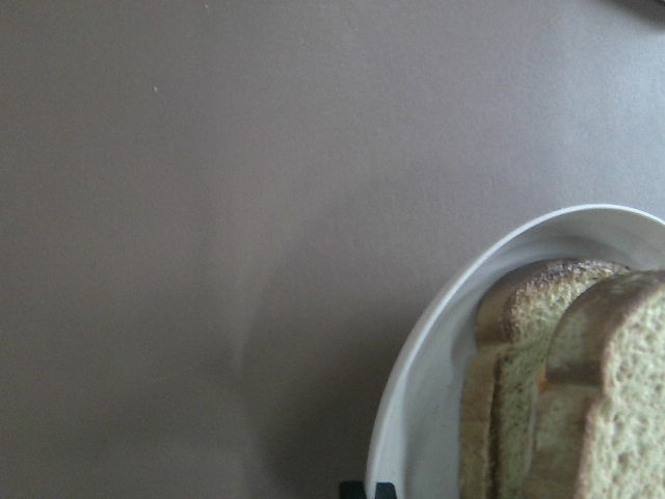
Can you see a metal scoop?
No.
Am I right that the spot at pixel (447, 374) is closer to the camera than the spot at pixel (418, 178), or not?
Yes.
Can you estimate how far the slices at (561, 386) is from the spot at pixel (449, 248) (cm)?
9.2 centimeters.
